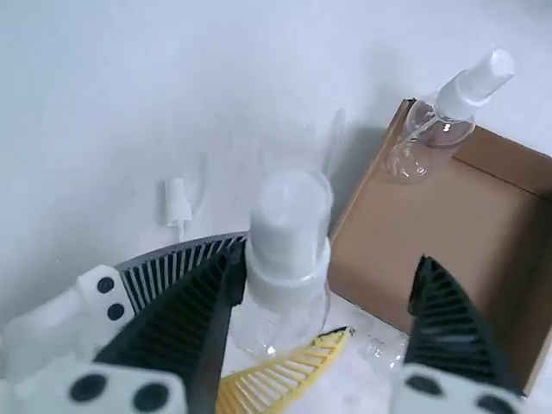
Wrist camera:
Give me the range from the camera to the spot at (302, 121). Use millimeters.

361 mm

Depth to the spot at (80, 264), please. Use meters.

0.350 m

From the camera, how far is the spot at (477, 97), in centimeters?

19.9 cm

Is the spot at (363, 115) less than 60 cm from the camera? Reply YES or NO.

YES

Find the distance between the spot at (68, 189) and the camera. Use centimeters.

37.1 cm

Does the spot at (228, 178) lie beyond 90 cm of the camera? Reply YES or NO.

NO

